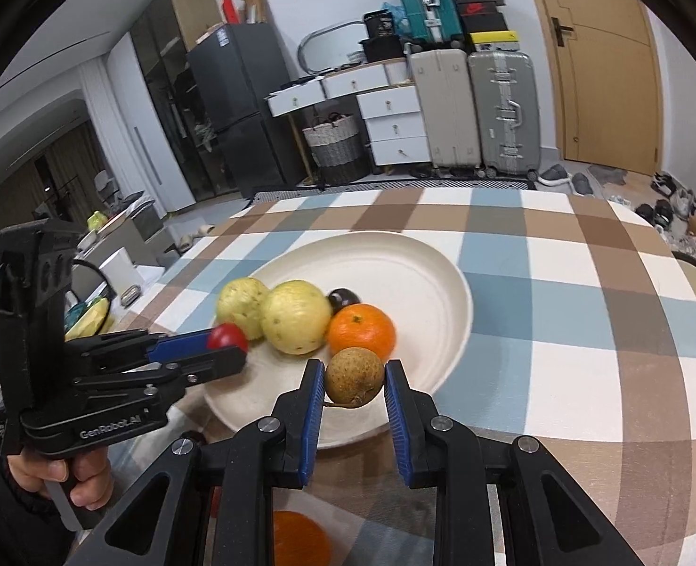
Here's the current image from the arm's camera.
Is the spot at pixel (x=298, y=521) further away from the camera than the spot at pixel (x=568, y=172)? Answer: No
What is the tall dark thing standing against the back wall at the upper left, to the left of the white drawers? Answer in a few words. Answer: A dark refrigerator
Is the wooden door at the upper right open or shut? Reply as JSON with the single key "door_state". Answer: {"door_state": "shut"}
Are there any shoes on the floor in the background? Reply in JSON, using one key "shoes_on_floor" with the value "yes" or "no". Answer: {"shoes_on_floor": "yes"}
